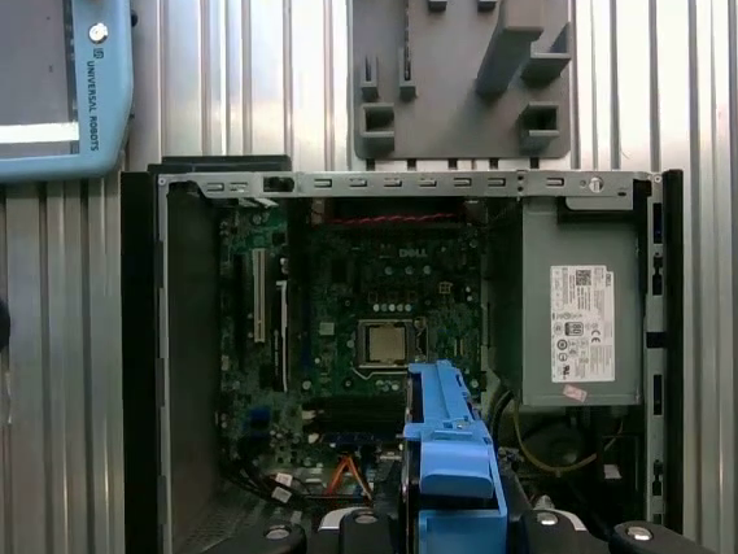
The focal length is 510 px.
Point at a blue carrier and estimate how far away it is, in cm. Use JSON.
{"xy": [448, 462], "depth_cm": 13.0}
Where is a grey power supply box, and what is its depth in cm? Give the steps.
Location: (584, 322)
Opposite edges: (576, 200), (580, 404)
Apparent span = sqrt((580 - 576)^2 + (404 - 200)^2) = 204 px
Real span ≈ 13.5 cm
Depth = focal length * real span / apparent span = 510 * 13.5 / 204 = 33.8 cm
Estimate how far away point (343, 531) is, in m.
0.105
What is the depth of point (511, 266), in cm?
37.9
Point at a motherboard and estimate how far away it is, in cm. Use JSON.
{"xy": [376, 314], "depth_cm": 47.7}
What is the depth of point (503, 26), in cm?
35.3
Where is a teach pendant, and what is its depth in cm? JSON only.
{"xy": [52, 68], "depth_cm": 45.6}
